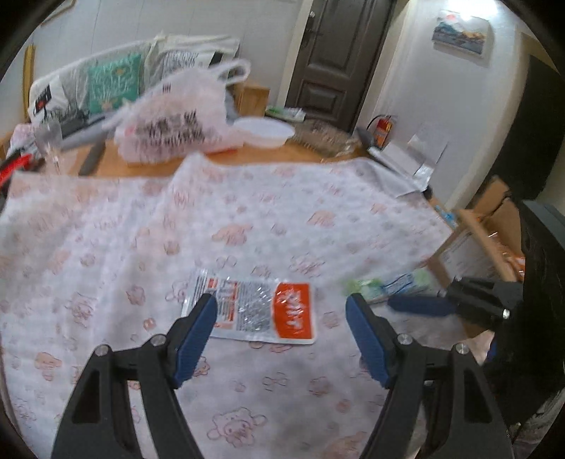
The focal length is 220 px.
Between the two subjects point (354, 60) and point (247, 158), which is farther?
point (354, 60)

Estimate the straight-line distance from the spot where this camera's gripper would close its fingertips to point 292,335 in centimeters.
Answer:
7.9

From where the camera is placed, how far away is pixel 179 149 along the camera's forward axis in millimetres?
319

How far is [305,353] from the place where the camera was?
0.582ft

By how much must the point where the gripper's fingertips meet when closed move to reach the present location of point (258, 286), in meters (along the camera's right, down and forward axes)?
(-0.023, 0.013, 0.083)

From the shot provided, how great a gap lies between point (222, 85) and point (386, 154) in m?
0.396

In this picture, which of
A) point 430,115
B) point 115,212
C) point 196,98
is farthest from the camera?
point 430,115

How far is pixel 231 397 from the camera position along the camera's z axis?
13.7cm

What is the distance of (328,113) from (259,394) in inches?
92.84

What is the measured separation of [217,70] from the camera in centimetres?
27.8

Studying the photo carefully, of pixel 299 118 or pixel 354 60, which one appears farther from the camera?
pixel 354 60

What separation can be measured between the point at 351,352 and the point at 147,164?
1.405 ft

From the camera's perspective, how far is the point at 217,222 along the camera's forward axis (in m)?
0.268

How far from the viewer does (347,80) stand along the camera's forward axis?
1.671 meters

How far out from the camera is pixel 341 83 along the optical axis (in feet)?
5.556

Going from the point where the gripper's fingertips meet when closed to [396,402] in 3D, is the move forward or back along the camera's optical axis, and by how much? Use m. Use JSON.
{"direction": "back", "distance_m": 0.087}

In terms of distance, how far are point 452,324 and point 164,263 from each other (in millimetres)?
390

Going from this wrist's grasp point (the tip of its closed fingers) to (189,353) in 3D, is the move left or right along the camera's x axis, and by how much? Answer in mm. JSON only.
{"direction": "left", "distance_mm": 37}

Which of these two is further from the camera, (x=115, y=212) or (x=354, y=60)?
(x=354, y=60)

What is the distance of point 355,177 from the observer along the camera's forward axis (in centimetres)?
44.8

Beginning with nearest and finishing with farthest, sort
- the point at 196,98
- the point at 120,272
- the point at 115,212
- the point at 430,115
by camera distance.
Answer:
the point at 120,272, the point at 115,212, the point at 196,98, the point at 430,115

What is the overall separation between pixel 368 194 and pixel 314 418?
392 millimetres

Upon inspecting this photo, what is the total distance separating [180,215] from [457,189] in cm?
186.3

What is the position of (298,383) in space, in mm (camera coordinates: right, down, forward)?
(15, 124, 157)

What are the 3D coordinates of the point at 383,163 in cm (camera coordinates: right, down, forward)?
(24.6, -18.4, 46.2)

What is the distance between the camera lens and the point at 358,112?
1.976 m

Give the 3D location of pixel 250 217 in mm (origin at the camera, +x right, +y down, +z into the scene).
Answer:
(-42, -29, 285)
